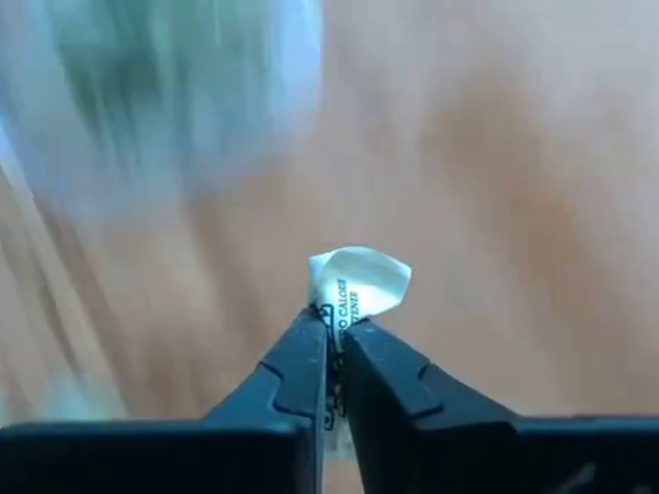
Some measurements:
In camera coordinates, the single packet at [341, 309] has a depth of 0.10 m.
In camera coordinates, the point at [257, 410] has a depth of 0.06 m.
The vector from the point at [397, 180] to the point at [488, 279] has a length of 0.04 m.
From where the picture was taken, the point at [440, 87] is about 0.16 m away.
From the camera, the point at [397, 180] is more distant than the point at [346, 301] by 0.05 m.
